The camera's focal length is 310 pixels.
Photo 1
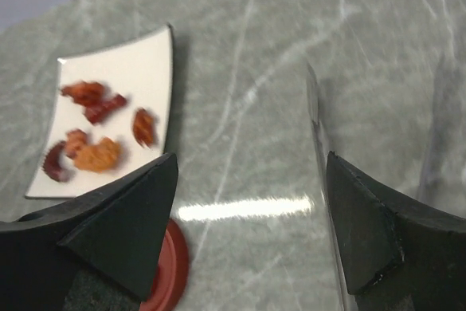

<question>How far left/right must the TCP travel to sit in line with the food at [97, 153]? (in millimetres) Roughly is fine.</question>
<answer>Left by 185 millimetres</answer>
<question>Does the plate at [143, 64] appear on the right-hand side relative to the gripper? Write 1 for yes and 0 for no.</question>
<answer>0</answer>
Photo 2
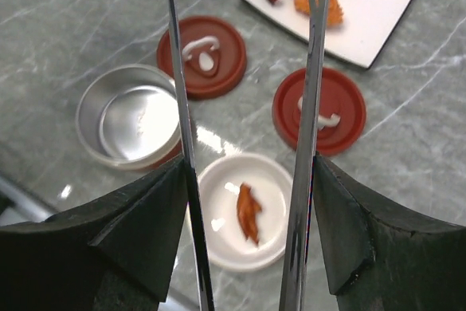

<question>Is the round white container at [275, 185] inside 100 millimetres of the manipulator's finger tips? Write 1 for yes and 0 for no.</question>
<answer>0</answer>
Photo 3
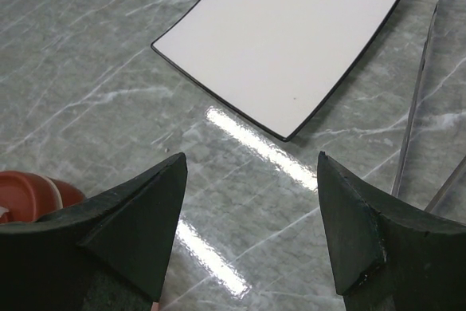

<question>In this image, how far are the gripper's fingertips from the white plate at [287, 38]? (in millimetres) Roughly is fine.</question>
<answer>224 millimetres</answer>
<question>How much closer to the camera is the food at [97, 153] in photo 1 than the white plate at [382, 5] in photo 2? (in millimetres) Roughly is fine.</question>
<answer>81 millimetres</answer>
